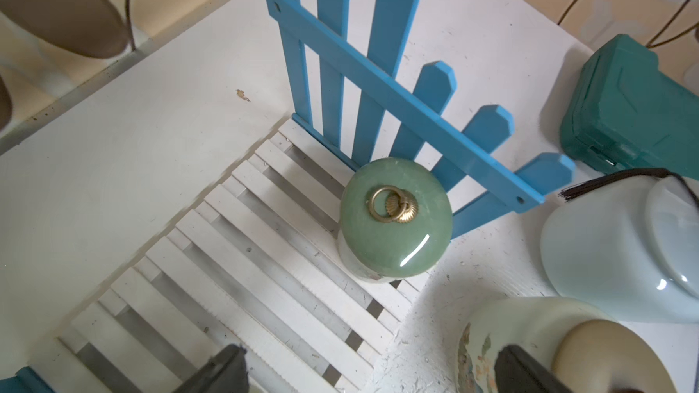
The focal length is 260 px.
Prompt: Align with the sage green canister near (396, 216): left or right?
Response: right

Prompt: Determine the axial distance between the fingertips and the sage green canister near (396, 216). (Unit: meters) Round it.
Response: 0.08 meters

